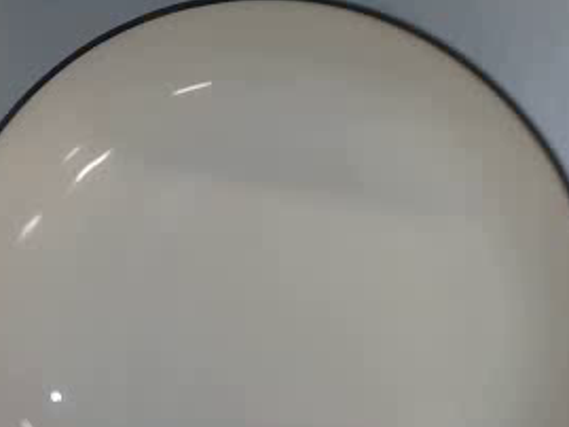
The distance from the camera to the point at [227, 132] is 37.1 centimetres.
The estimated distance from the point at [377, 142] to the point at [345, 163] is 1.1 centimetres.
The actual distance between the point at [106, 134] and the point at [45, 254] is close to 3.9 centimetres.
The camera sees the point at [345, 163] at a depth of 37.0 centimetres.
